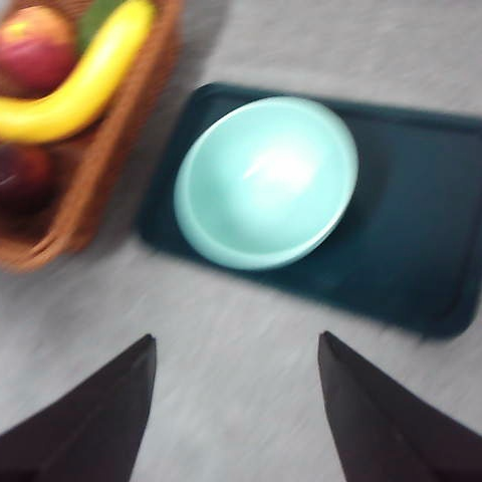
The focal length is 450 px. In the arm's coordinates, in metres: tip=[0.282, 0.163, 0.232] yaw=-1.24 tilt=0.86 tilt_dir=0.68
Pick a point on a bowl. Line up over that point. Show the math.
Bowl: at (267, 181)
Spot straight below the gripper: (346, 405)
Gap right in the image ≈ -0.042 m
Gap up in the image ≈ 0.166 m
Image right, in the arm's axes = (cos(yaw), sin(yaw)) = (cos(-1.24), sin(-1.24)) = (0.325, -0.946)
Image up, in the arm's axes = (-sin(yaw), cos(yaw)) = (0.946, 0.325)
Move = gap right · image right + gap up · image up = -0.042 · (0.325, -0.946) + 0.166 · (0.946, 0.325) = (0.143, 0.094) m
New position = tip + move = (0.282, 0.163) + (0.143, 0.094) = (0.425, 0.257) m
Distance to move = √(0.143² + 0.094²) = 0.171 m
Already lined up (within 0.02 m)? 0.171 ≥ 0.02, so no
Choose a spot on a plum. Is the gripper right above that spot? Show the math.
Plum: at (16, 175)
Spot straight below the gripper: (346, 405)
Gap right in the image ≈ -0.239 m
Gap up in the image ≈ 0.175 m
Image right, in the arm's axes = (cos(yaw), sin(yaw)) = (cos(-1.24), sin(-1.24)) = (0.325, -0.946)
Image up, in the arm's axes = (-sin(yaw), cos(yaw)) = (0.946, 0.325)
Move = gap right · image right + gap up · image up = -0.239 · (0.325, -0.946) + 0.175 · (0.946, 0.325) = (0.088, 0.283) m
New position = tip + move = (0.282, 0.163) + (0.088, 0.283) = (0.370, 0.446) m
Distance to move = √(0.088² + 0.283²) = 0.296 m
Lined up (within 0.02 m)? 0.296 ≥ 0.02, so no
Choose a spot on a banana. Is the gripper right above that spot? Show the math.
Banana: at (70, 84)
Spot straight below the gripper: (346, 405)
Gap right in the image ≈ -0.204 m
Gap up in the image ≈ 0.262 m
Image right, in the arm's axes = (cos(yaw), sin(yaw)) = (cos(-1.24), sin(-1.24)) = (0.325, -0.946)
Image up, in the arm's axes = (-sin(yaw), cos(yaw)) = (0.946, 0.325)
Move = gap right · image right + gap up · image up = -0.204 · (0.325, -0.946) + 0.262 · (0.946, 0.325) = (0.182, 0.278) m
New position = tip + move = (0.282, 0.163) + (0.182, 0.278) = (0.464, 0.441) m
Distance to move = √(0.182² + 0.278²) = 0.332 m
Lined up (within 0.02 m)? 0.332 ≥ 0.02, so no
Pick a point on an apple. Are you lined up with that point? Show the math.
Apple: at (33, 45)
Spot straight below the gripper: (346, 405)
Gap right in the image ≈ -0.234 m
Gap up in the image ≈ 0.298 m
Image right, in the arm's axes = (cos(yaw), sin(yaw)) = (cos(-1.24), sin(-1.24)) = (0.325, -0.946)
Image up, in the arm's axes = (-sin(yaw), cos(yaw)) = (0.946, 0.325)
Move = gap right · image right + gap up · image up = -0.234 · (0.325, -0.946) + 0.298 · (0.946, 0.325) = (0.206, 0.318) m
New position = tip + move = (0.282, 0.163) + (0.206, 0.318) = (0.488, 0.481) m
Distance to move = √(0.206² + 0.318²) = 0.379 m
Lined up (within 0.02 m)? 0.379 ≥ 0.02, so no
